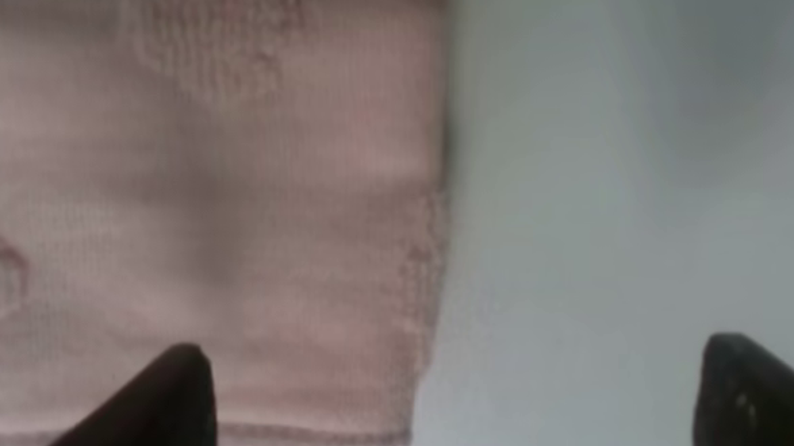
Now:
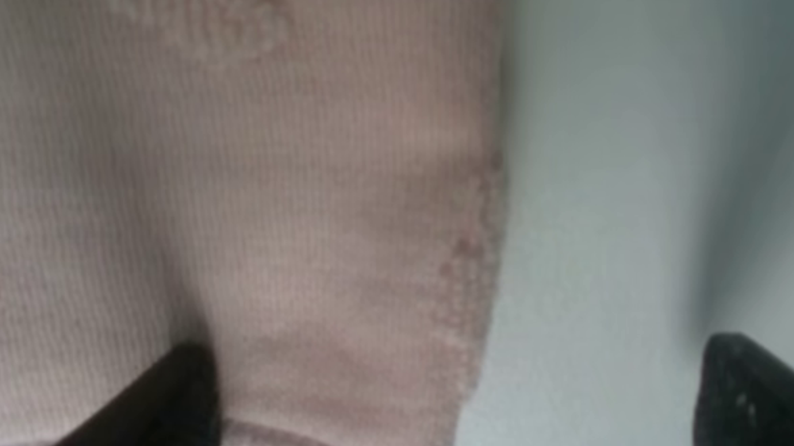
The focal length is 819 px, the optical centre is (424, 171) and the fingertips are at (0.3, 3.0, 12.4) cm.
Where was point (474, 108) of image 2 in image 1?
[421, 142]
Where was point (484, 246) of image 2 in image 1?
[432, 252]
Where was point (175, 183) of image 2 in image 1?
[180, 201]
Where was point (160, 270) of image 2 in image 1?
[163, 278]
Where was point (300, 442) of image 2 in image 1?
[284, 431]
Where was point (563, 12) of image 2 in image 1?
[493, 69]
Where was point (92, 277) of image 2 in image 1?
[106, 280]
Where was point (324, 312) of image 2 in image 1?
[299, 314]
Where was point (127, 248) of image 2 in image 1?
[138, 256]
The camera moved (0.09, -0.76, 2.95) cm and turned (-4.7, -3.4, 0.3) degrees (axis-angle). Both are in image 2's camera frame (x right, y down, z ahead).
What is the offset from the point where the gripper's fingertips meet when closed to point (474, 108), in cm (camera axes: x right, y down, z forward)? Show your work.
In image 1: (421, 142)
Lens distortion: small
Without the rotation = (421, 142) rotated by (4.7, 3.4, -0.3) degrees = (469, 74)
Shift in y = 74 - 108 = -34 px
Pixels from centre = 74 - 171 = -97 px
Depth = (focal length · move down - pixels from centre · move ahead) / shift = (819 · (-0.76) - (-97) · 2.95) / (-34) = (-622.44 - (-286.15)) / (-34) = -336.29 / (-34) = 9.9 cm
Right of the camera = (x - centre x) · depth / focal length = (474 - 424) · 9.9 / 819 = 0.6 cm
Down from the camera = (y - centre y) · depth / focal length = (108 - 171) · 9.9 / 819 = -0.8 cm
Offset = (right, down, depth) - fingertips = (0.6, -0.8, 9.9) - (0.3, 3.0, 12.4) = (0.3, -3.8, -2.5) cm
Is that point where the fingertips would close? no
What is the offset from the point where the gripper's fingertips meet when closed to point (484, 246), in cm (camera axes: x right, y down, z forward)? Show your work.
In image 1: (432, 252)
Lens distortion: small
Without the rotation = (432, 252) rotated by (4.7, 3.4, -0.3) degrees = (481, 184)
Shift in y = 184 - 246 = -62 px
Pixels from centre = 184 - 171 = 13 px
Depth = (focal length · move down - pixels from centre · move ahead) / shift = (819 · (-0.76) - 13 · 2.95) / (-62) = (-622.44 - 38.35) / (-62) = -660.79 / (-62) = 10.7 cm
Right of the camera = (x - centre x) · depth / focal length = (484 - 424) · 10.7 / 819 = 0.8 cm
Down from the camera = (y - centre y) · depth / focal length = (246 - 171) · 10.7 / 819 = 1.0 cm
Offset = (right, down, depth) - fingertips = (0.8, 1.0, 10.7) - (0.3, 3.0, 12.4) = (0.5, -2.0, -1.7) cm
Is that point where the fingertips would close? no
